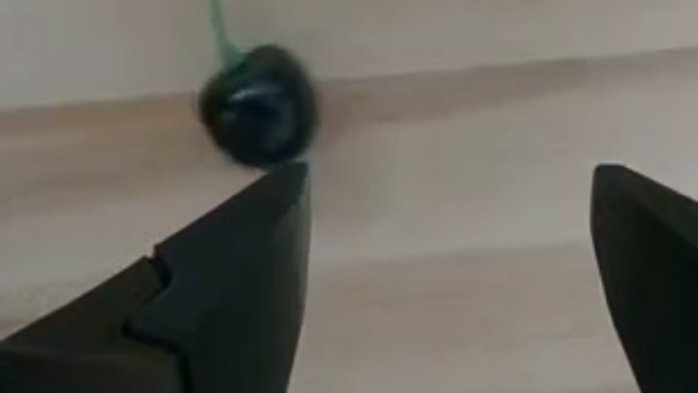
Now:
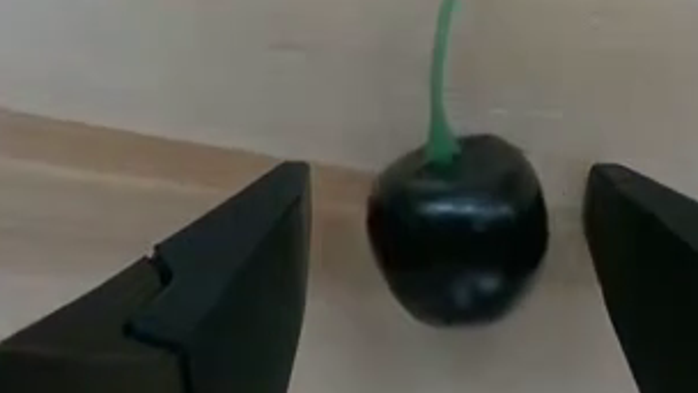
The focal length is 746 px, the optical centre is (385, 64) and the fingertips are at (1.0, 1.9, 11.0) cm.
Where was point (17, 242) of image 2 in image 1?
out of view
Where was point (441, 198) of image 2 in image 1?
[239, 90]
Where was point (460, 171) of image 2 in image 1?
[247, 71]
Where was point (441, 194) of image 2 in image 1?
[238, 87]
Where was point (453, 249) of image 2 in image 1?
[259, 123]
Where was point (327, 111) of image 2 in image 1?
[155, 56]
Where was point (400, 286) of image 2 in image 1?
[230, 151]
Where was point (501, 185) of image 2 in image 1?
[273, 71]
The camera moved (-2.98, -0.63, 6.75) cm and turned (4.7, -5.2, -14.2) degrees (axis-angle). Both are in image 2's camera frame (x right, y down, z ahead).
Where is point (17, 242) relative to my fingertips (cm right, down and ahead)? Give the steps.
In image 1: out of view, so can't triangulate
Depth ~ 15.0 cm
Right of the camera = (x - centre x) * depth / focal length = (17 - 385) * 15.0 / 746 = -7.4 cm
Down from the camera = (y - centre y) * depth / focal length = (242 - 64) * 15.0 / 746 = 3.6 cm
From the fingertips = (right, down, depth) - fingertips = (-7.4, 3.6, 15.0) - (1.0, 1.9, 11.0) = (-8.4, 1.7, 4.0) cm
Between the fingers? no
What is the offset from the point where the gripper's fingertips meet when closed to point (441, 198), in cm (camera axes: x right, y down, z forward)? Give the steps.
In image 1: (239, 90)
Lens distortion: small
Without the rotation = (239, 90) rotated by (-4.7, 5.2, 14.2) degrees = (298, 122)
Parallax in x = 298 - 441 = -143 px
Pixels from centre = 298 - 385 = -87 px
Depth = (focal length * move right - pixels from centre * move ahead) / parallax = (746 * (-2.98) - (-87) * 6.75) / (-143) = (-2223.08 - (-587.25)) / (-143) = -1635.83 / (-143) = 11.4 cm
Right of the camera = (x - centre x) * depth / focal length = (441 - 385) * 11.4 / 746 = 0.9 cm
Down from the camera = (y - centre y) * depth / focal length = (198 - 64) * 11.4 / 746 = 2.0 cm
From the fingertips = (right, down, depth) - fingertips = (0.9, 2.0, 11.4) - (1.0, 1.9, 11.0) = (-0.1, 0.1, 0.4) cm
Between the fingers? yes
